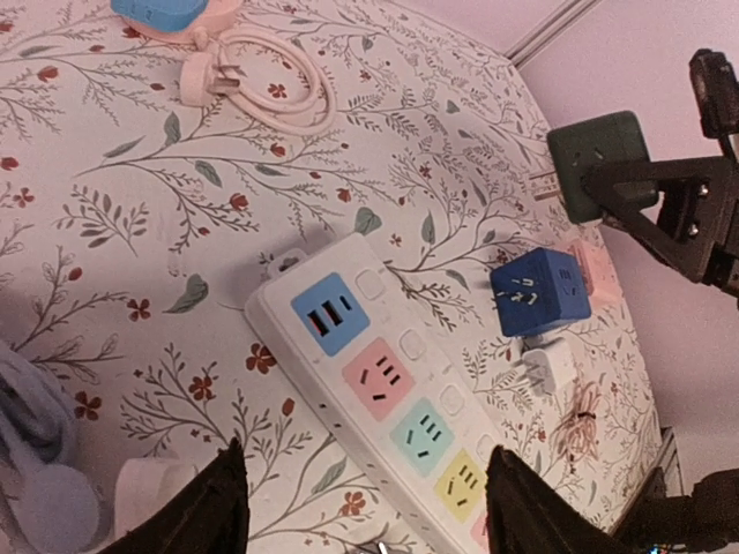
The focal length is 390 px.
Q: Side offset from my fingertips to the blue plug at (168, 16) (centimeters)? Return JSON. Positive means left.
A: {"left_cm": 12.8}
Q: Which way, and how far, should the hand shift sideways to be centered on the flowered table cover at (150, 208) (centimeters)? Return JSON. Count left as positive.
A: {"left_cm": 12.0}
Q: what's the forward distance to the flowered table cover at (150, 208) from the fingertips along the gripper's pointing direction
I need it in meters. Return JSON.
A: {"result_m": 0.126}
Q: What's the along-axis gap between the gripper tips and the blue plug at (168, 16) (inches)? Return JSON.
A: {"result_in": 7.2}
